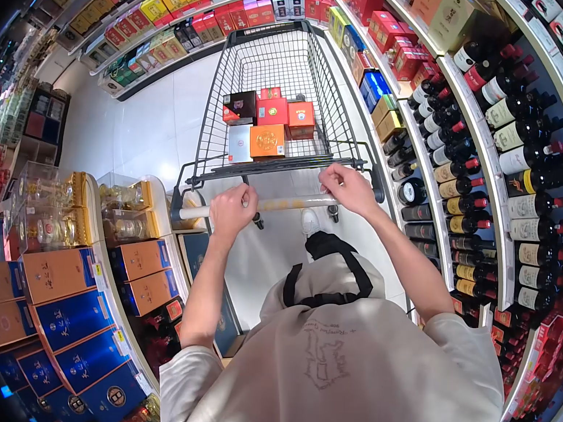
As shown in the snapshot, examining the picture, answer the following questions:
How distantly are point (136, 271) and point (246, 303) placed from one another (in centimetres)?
88.6

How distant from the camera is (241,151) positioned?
0.822m

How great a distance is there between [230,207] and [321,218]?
99.6cm

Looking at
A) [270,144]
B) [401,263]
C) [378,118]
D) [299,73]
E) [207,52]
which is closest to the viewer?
[401,263]

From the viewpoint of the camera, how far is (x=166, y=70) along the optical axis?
1.513 m

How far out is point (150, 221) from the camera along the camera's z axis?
0.968 m

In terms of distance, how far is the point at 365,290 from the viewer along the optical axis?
0.447 m

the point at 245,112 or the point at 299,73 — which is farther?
the point at 299,73

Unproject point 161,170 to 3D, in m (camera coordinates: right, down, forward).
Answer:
(-0.966, -0.326, 1.587)

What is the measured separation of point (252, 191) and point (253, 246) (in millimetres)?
1020

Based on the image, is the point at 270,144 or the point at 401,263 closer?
the point at 401,263

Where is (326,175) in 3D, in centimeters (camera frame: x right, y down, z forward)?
(9.5, -7.6, 46.1)

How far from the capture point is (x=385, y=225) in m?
0.385

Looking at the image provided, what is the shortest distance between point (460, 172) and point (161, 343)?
1433 mm

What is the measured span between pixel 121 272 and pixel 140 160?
1244 millimetres

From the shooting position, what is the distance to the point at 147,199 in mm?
982

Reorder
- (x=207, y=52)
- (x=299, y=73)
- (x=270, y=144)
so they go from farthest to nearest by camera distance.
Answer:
(x=207, y=52) > (x=299, y=73) > (x=270, y=144)

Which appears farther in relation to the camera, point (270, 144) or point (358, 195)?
point (270, 144)

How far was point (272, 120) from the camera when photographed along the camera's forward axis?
2.510ft

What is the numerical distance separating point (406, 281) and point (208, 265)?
39.6 centimetres

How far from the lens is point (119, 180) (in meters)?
0.816

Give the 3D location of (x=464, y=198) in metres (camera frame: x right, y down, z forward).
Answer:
(0.721, -0.050, 0.664)

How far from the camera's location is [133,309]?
661 millimetres
